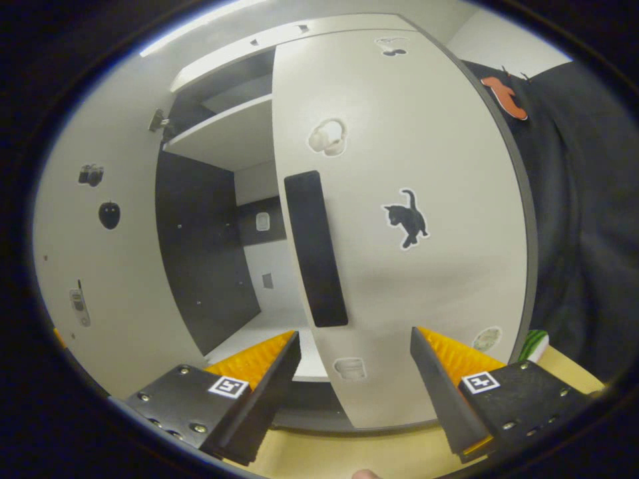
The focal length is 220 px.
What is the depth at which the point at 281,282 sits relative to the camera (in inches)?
19.59

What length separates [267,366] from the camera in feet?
0.308

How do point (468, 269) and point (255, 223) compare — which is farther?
point (255, 223)

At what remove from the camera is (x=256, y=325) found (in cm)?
40.7

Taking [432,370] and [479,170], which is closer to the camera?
[432,370]

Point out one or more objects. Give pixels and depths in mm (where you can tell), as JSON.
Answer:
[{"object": "cabinet", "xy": [92, 266]}, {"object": "pale shelf", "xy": [225, 137], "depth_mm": 328}, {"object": "black cat sticker", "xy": [409, 224], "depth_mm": 183}, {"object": "broad black handle", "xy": [315, 249], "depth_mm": 171}]

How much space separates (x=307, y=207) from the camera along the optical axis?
0.170m

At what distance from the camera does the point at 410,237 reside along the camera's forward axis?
0.184 m

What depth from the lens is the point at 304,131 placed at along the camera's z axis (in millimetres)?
198

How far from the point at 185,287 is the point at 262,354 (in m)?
0.254

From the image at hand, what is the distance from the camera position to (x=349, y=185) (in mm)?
193

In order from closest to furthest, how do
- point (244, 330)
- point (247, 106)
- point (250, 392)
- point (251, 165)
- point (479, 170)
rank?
point (250, 392), point (479, 170), point (247, 106), point (244, 330), point (251, 165)

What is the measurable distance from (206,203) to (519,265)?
0.520 metres

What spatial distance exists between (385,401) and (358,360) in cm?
11.2

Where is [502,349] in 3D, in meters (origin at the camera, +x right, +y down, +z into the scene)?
(0.231, 0.166, 0.161)

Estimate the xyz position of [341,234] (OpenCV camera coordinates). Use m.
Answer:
(0.020, -0.005, 0.199)

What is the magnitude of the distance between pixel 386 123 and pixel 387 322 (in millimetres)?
234

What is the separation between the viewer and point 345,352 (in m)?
0.212
